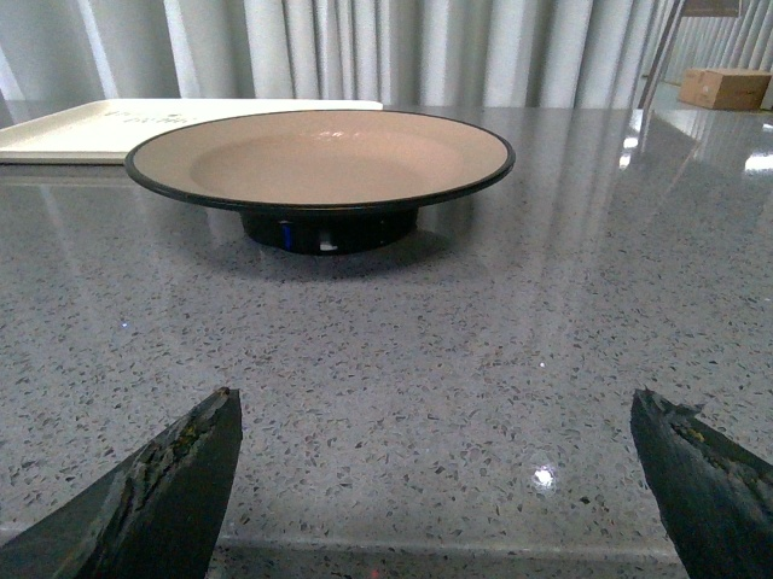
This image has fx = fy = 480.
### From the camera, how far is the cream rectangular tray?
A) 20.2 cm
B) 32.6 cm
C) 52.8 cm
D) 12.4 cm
C

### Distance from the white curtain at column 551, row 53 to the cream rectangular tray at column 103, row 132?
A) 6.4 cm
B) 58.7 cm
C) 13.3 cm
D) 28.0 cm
B

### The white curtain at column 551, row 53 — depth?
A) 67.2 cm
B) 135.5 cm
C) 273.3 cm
A

